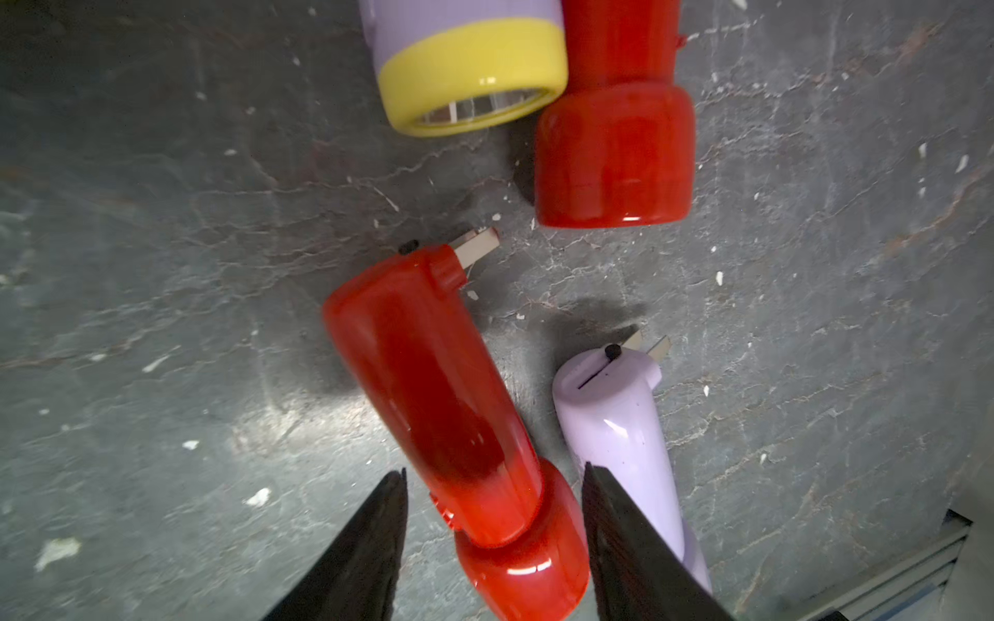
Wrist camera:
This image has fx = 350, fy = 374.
I need the offset from my fingertips to the red plastic flashlight at (430, 376) along my own left/right, up/down and forward/back axes. In cm, please. Positive means left and down and forward.
Answer: 1.6, -3.3, 0.6
What forward distance along the gripper's pointing direction separates the fingertips from the lilac plastic flashlight at (612, 420), in cm?
Answer: 2.5
Side offset from my fingertips to the lilac plastic flashlight at (612, 420), in cm? Use signs: + is left.
Answer: -3.9
